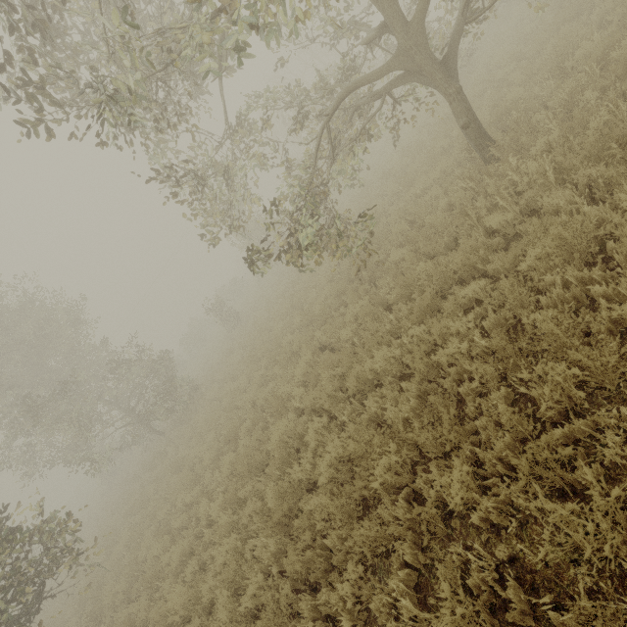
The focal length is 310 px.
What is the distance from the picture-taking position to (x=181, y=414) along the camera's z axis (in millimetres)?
17594

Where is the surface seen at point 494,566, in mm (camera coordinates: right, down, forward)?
(1794, 2513, 3111)

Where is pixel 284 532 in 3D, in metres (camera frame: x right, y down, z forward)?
(-0.53, 4.05, 5.80)

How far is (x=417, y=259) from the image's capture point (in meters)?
7.93

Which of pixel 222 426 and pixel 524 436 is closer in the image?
pixel 524 436

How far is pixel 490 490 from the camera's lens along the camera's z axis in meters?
3.57

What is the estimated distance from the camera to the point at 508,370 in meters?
3.96

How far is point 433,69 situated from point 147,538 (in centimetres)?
1623

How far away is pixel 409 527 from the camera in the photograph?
3850mm

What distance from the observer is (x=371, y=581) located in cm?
393

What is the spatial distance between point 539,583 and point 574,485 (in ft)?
3.02

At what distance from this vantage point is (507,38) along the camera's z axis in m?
12.2

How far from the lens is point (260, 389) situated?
422 inches

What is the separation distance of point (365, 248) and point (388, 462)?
18.6ft

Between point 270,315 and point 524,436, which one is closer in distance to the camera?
point 524,436

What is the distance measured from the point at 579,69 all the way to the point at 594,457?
796 cm

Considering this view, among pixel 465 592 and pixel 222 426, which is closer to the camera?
pixel 465 592

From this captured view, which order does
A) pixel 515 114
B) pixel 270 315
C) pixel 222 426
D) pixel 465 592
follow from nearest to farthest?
pixel 465 592, pixel 515 114, pixel 222 426, pixel 270 315

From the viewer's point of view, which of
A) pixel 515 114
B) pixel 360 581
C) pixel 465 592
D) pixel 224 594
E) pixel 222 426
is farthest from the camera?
pixel 222 426

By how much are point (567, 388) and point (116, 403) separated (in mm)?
21549

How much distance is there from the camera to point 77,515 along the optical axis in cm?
3247

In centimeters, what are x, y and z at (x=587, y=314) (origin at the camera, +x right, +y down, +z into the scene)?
(316, 2, 361)

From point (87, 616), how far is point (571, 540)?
46.7 feet
